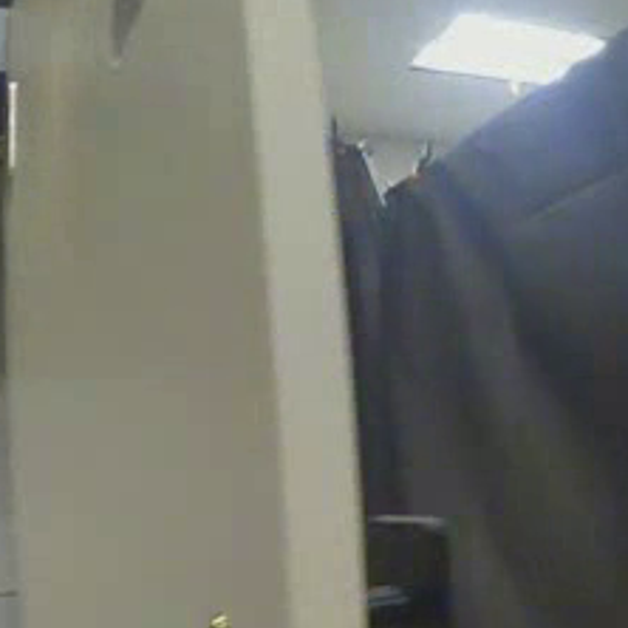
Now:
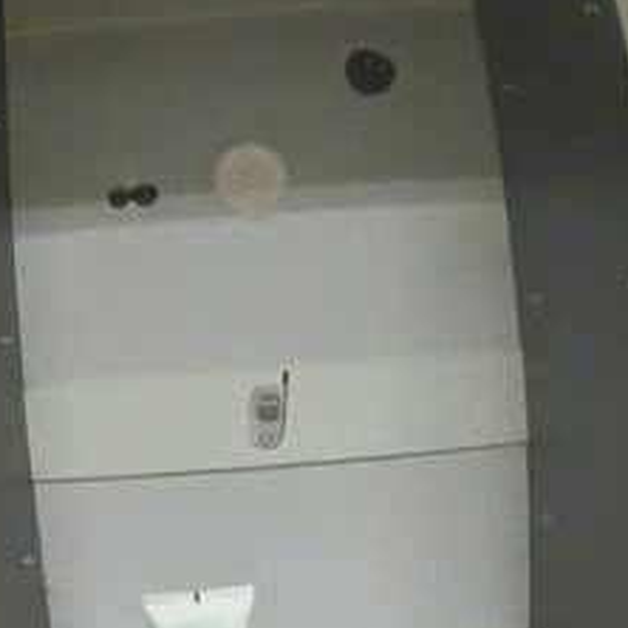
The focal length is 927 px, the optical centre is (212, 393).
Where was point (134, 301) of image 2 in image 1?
out of view
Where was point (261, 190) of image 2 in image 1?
out of view
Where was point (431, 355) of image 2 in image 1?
out of view
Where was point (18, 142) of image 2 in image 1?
out of view
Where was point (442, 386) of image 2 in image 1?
out of view
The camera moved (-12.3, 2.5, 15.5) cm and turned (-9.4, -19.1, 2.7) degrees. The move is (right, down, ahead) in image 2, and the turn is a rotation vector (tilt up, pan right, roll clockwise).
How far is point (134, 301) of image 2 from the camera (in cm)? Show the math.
Match in image 1: out of view, so can't triangulate
Depth ≈ 61.9 cm
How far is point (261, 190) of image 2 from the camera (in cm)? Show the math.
Match in image 1: out of view, so can't triangulate
Depth ≈ 62.1 cm
